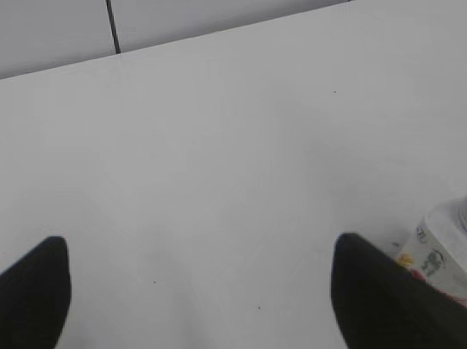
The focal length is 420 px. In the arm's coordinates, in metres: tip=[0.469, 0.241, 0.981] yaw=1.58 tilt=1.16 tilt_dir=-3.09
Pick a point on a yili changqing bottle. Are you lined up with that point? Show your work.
Yili changqing bottle: at (437, 258)
Going straight down, the gripper lands: below the picture
Error right in the picture ≈ 0.139 m
Error up in the picture ≈ 0.083 m
Picture right, in the arm's axes = (cos(yaw), sin(yaw)) = (cos(1.58), sin(1.58)) = (-0.009, 1.000)
Picture up, in the arm's axes = (-sin(yaw), cos(yaw)) = (-1.000, -0.009)
Move = error right × picture right + error up × picture up = 0.139 × (-0.009, 1.000) + 0.083 × (-1.000, -0.009) = (-0.084, 0.138) m
Target = tip + move = (0.469, 0.241) + (-0.084, 0.138) = (0.385, 0.379) m
Distance to move = √((-0.084)² + 0.138²) = 0.162 m
Lined up (within 0.02 m)? 0.162 ≥ 0.02, so no
